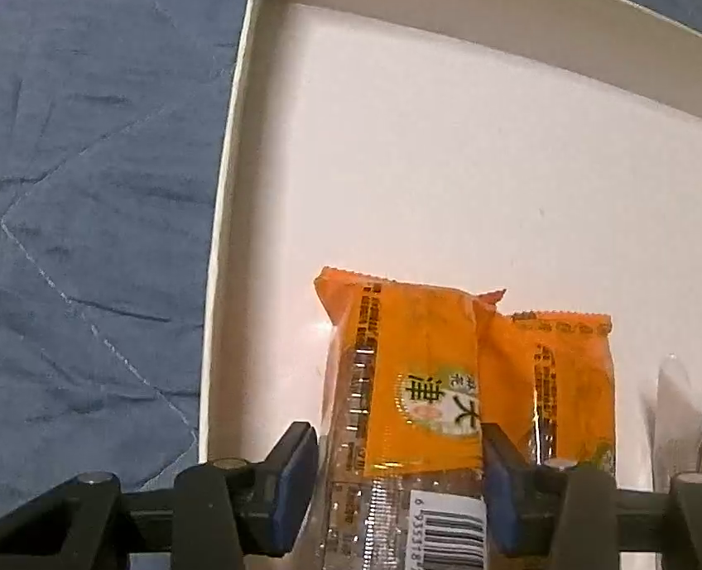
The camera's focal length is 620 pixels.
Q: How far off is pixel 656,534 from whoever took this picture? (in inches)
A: 3.5 in
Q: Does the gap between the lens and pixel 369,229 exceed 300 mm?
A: nope
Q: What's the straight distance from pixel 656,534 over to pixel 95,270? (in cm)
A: 17.3 cm
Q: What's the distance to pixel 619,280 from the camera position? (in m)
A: 0.244 m
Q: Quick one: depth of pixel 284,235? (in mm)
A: 208 mm
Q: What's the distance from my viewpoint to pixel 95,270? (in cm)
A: 18.9 cm
